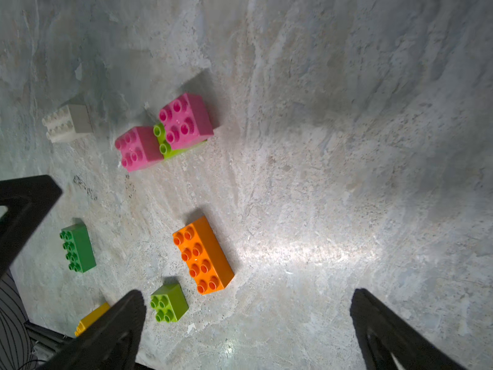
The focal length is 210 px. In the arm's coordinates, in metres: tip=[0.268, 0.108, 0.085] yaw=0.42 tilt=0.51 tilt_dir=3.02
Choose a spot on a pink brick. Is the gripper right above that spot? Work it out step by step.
Pink brick: pixel (184, 118)
Where the gripper would land: (290, 228)
Offset right in the picture: about -0.079 m
Offset up in the picture: about 0.080 m
Picture right, in the arm's axes = (cos(yaw), sin(yaw)) = (cos(0.42), sin(0.42)) = (0.913, 0.408)
Picture up, in the arm's axes = (-sin(yaw), cos(yaw)) = (-0.408, 0.913)
Move = offset right * picture right + offset up * picture up = -0.079 * (0.913, 0.408) + 0.080 * (-0.408, 0.913) = (-0.105, 0.041) m
Goal = tip + move = (0.268, 0.108) + (-0.105, 0.041) = (0.163, 0.149) m
Length of the move = sqrt((-0.105)^2 + 0.041^2) = 0.113 m
Lined up (within 0.02 m)? 0.113 >= 0.02, so no
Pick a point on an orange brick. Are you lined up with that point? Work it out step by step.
Orange brick: pixel (194, 239)
Where the gripper would land: (290, 228)
Offset right in the picture: about -0.085 m
Offset up in the picture: about -0.021 m
Picture right, in the arm's axes = (cos(yaw), sin(yaw)) = (cos(0.42), sin(0.42)) = (0.913, 0.408)
Picture up, in the arm's axes = (-sin(yaw), cos(yaw)) = (-0.408, 0.913)
Move = offset right * picture right + offset up * picture up = -0.085 * (0.913, 0.408) + (-0.021) * (-0.408, 0.913) = (-0.069, -0.054) m
Goal = tip + move = (0.268, 0.108) + (-0.069, -0.054) = (0.199, 0.054) m
Length of the move = sqrt((-0.069)^2 + (-0.054)^2) = 0.088 m
Lined up (within 0.02 m)? 0.088 >= 0.02, so no
